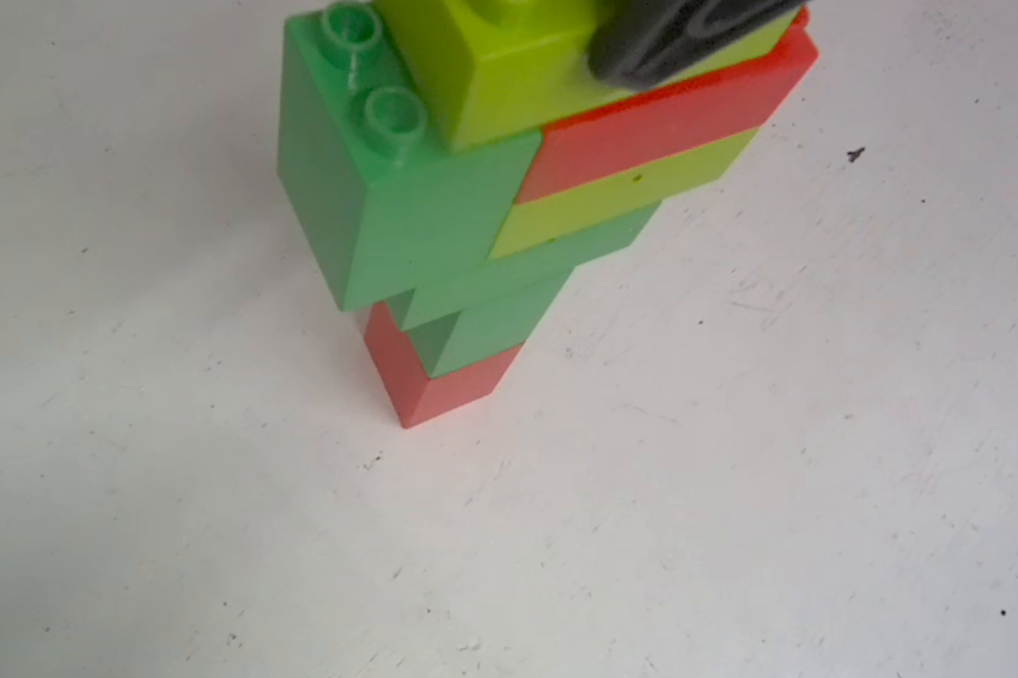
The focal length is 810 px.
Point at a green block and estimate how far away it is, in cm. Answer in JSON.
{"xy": [397, 208], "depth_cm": 12.6}
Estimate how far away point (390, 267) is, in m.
0.142
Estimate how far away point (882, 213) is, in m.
0.337
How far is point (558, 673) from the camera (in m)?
0.234
